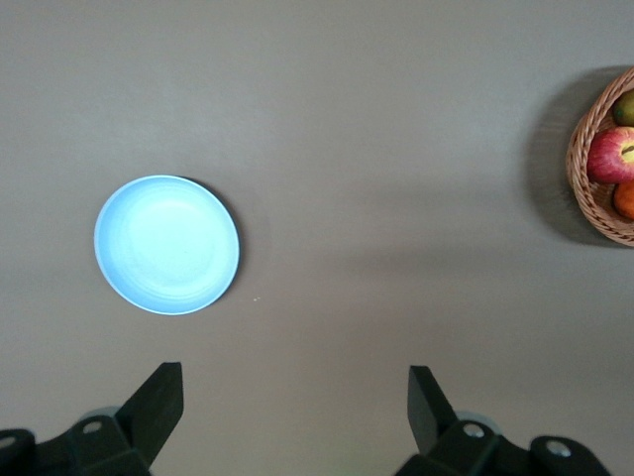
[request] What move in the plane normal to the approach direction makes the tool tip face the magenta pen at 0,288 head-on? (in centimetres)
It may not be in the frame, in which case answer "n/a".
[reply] n/a
[request] Sideways distance, fingertips to the blue plate at 167,245? (in centimetres)
It may not be in the frame, in which case answer "n/a".
[reply] left by 20.8 centimetres
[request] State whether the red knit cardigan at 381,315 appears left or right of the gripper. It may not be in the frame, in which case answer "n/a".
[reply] n/a
